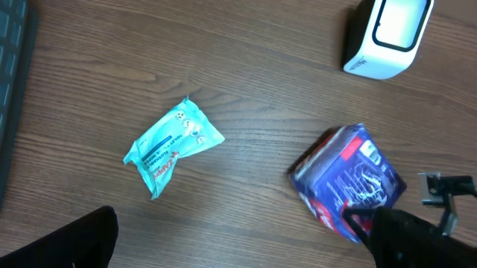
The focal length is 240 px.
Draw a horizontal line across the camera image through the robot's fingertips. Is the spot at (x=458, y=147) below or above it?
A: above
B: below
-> A
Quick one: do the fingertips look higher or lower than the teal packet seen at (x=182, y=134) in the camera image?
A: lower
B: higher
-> A
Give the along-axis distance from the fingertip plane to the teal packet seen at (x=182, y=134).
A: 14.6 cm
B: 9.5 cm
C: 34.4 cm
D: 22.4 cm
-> D
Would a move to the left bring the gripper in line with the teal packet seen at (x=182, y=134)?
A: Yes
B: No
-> A
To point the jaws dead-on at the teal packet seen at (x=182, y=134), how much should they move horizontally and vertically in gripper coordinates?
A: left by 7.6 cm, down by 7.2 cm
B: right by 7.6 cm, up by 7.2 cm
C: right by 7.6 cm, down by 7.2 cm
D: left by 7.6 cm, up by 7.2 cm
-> A
